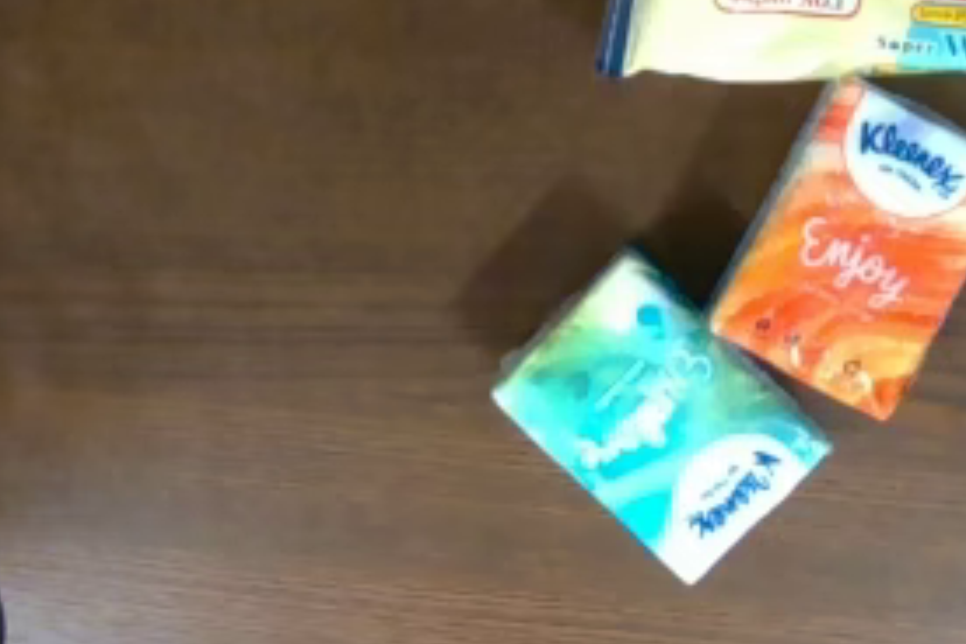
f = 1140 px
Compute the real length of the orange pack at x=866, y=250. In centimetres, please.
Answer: 7.5
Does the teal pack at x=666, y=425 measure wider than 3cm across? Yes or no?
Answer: yes
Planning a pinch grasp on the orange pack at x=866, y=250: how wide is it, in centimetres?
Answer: 5.3
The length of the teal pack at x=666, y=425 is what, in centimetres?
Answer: 7.3
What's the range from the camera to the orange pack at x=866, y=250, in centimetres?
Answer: 28.8
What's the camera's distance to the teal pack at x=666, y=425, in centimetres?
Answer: 29.3
